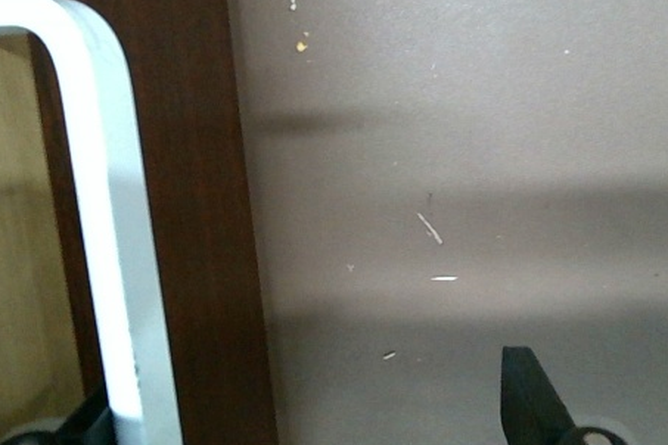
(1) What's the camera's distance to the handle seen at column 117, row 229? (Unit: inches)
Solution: 4.5
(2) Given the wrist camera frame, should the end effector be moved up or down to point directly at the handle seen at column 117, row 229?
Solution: up
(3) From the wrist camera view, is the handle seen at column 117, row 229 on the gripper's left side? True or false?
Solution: True
